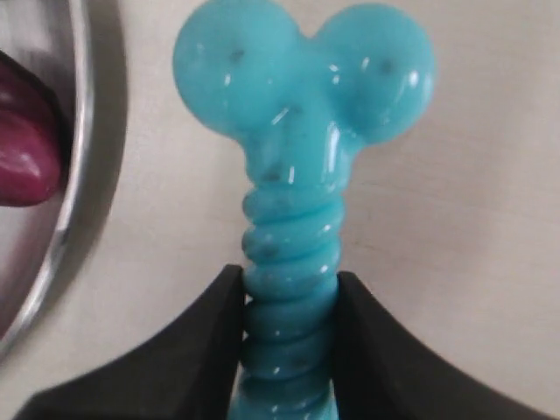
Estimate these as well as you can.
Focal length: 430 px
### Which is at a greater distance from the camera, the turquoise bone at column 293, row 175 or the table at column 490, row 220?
table

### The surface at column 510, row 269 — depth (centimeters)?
15.2

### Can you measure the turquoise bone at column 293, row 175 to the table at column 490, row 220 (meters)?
0.089

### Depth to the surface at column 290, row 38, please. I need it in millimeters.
89

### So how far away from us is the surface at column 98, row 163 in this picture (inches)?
5.3

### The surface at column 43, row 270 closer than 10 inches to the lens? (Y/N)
Y

